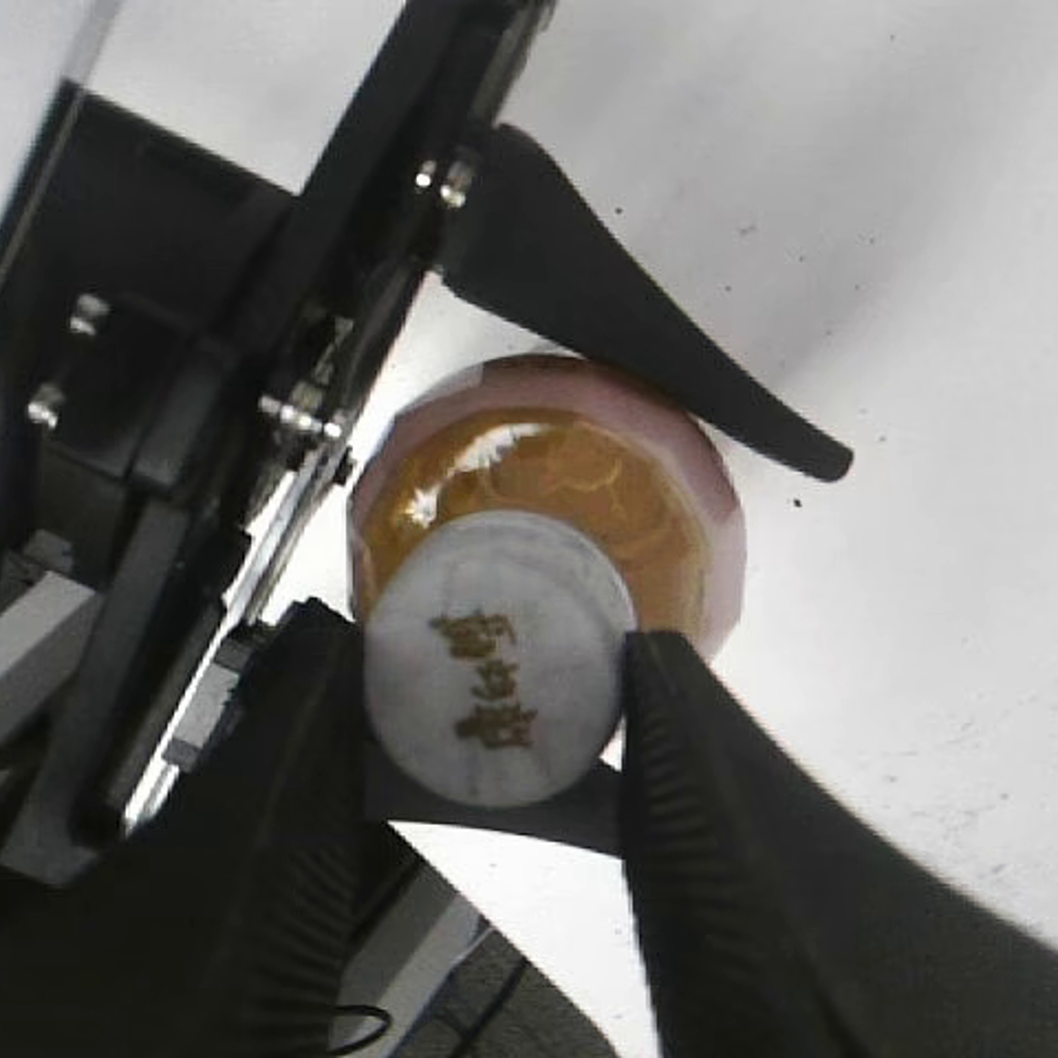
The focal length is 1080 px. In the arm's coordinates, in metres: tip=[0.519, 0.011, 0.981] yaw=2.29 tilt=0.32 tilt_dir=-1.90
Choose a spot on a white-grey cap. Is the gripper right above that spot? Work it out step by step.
White-grey cap: pixel (492, 671)
Going straight down, the gripper lands at: (497, 715)
Offset right in the image ≈ 0.002 m
Offset up in the image ≈ 0.009 m
Image right, in the arm's axes = (cos(yaw), sin(yaw)) = (cos(2.29), sin(2.29)) = (-0.659, 0.752)
Image up, in the arm's axes = (-sin(yaw), cos(yaw)) = (-0.752, -0.659)
Move = offset right · image right + offset up · image up = 0.002 · (-0.659, 0.752) + 0.009 · (-0.752, -0.659) = (-0.008, -0.004) m
New position = tip + move = (0.519, 0.011) + (-0.008, -0.004) = (0.511, 0.007) m
Distance to move = √((-0.008)² + (-0.004)²) = 0.009 m
Lined up (within 0.02 m)? 0.009 < 0.02, so yes
